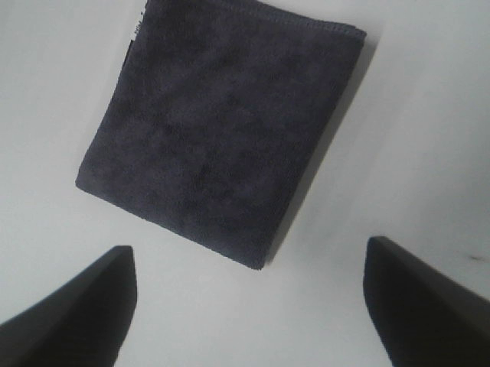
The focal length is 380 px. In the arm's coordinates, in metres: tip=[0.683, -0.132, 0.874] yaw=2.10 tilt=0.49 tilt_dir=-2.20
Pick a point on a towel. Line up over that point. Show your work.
Towel: at (223, 130)
Where the gripper would land: (281, 235)
Error right in the picture ≈ -0.035 m
Error up in the picture ≈ 0.065 m
Picture right, in the arm's axes = (cos(yaw), sin(yaw)) = (cos(2.10), sin(2.10)) = (-0.505, 0.863)
Picture up, in the arm's axes = (-sin(yaw), cos(yaw)) = (-0.863, -0.505)
Move = error right * picture right + error up * picture up = -0.035 * (-0.505, 0.863) + 0.065 * (-0.863, -0.505) = (-0.038, -0.063) m
Target = tip + move = (0.683, -0.132) + (-0.038, -0.063) = (0.645, -0.195) m
Length of the move = sqrt((-0.038)^2 + (-0.063)^2) = 0.074 m
Lined up already (within 0.02 m)? 0.074 >= 0.02, so no
